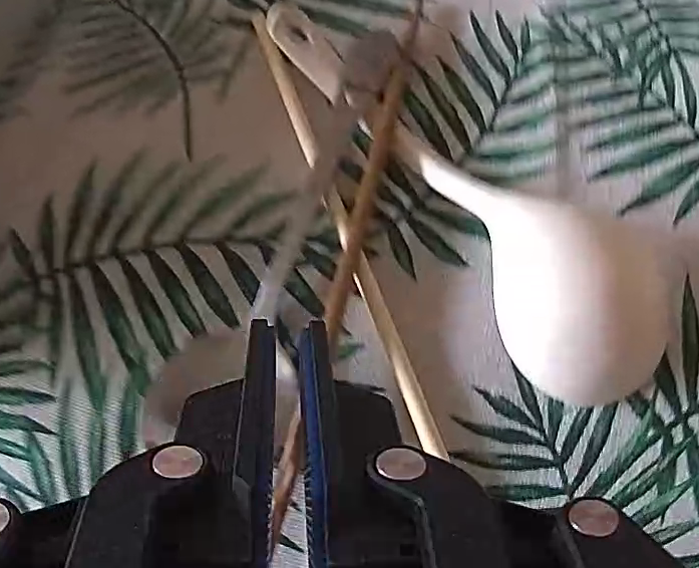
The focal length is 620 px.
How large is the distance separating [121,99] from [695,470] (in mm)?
237

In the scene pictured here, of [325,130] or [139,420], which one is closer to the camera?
[139,420]

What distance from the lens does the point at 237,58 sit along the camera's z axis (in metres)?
0.221

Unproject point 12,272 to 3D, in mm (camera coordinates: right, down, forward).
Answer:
(-119, -1, 197)

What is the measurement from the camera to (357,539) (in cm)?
7.7

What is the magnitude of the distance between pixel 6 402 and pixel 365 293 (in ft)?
0.402

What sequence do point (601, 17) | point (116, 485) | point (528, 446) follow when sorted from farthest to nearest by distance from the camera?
point (601, 17) > point (528, 446) > point (116, 485)

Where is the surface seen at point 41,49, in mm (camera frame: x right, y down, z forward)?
(-136, -101, 235)

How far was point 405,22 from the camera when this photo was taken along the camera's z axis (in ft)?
0.726

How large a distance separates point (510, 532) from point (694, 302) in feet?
0.430

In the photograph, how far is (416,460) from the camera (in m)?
0.088

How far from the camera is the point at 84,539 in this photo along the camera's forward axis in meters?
0.066

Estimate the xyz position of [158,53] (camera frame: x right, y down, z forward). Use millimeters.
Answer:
(-76, -91, 227)

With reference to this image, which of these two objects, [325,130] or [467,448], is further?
[325,130]

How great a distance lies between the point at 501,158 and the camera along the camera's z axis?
197mm

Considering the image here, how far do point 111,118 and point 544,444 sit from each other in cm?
18.7

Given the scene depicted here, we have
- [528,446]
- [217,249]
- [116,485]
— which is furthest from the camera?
[217,249]

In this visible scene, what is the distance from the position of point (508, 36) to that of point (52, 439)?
0.700 feet

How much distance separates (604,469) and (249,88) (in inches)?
6.87

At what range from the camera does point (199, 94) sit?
21.6cm

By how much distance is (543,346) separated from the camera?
16.0 centimetres

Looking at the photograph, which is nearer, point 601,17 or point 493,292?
point 493,292

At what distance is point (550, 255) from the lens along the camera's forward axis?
160mm
